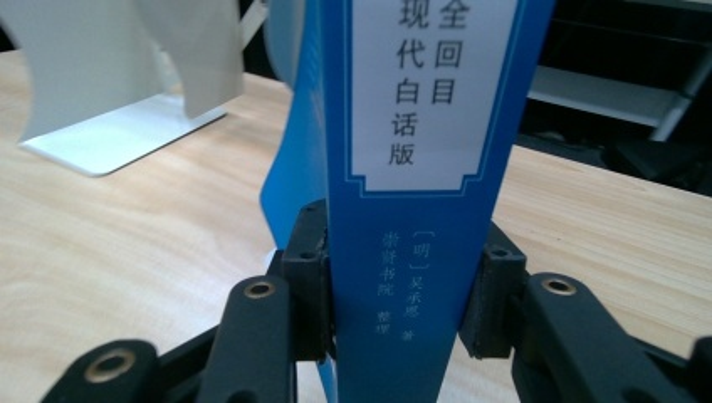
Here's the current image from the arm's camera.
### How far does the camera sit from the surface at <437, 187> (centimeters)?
roughly 6.3 cm

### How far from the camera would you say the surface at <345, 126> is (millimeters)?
roughly 56 mm

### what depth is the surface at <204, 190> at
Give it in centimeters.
roughly 25.4 cm

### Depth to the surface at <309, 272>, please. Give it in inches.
roughly 2.9 in

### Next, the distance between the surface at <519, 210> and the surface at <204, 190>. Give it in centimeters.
roughly 22.9 cm

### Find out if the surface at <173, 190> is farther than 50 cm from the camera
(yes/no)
no

